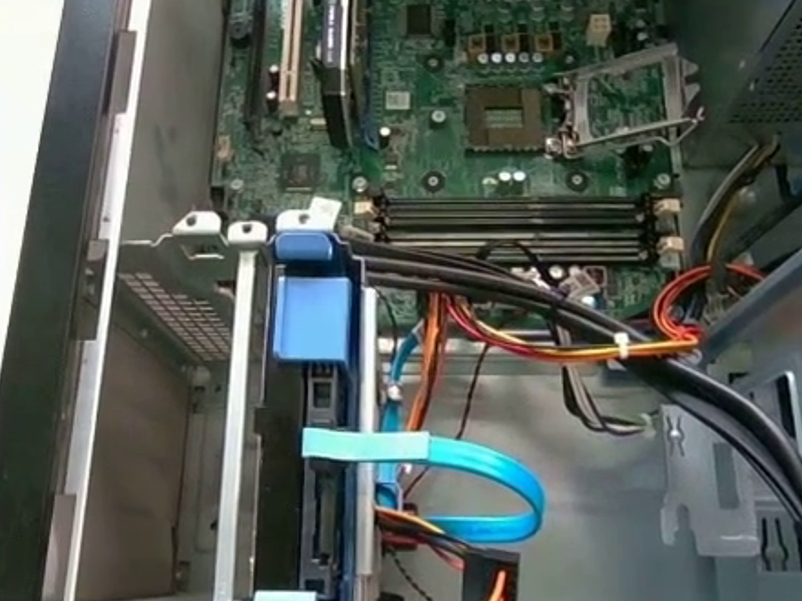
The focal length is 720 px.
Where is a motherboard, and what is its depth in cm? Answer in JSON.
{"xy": [451, 82], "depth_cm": 39.9}
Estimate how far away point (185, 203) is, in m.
0.36
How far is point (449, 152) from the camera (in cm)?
38.7
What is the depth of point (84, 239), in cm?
21.5
